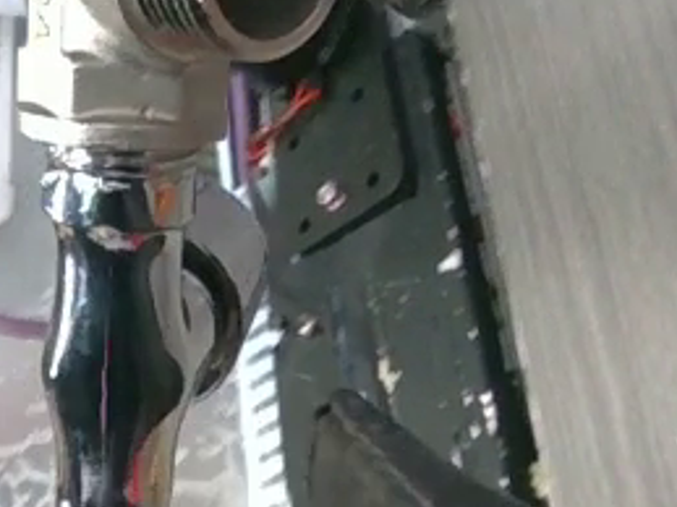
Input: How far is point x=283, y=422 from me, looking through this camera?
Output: Roughly 18.1 inches.
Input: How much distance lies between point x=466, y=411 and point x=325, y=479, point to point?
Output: Looks like 10.6 inches.
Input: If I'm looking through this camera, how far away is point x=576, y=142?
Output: 15.2 inches, roughly.
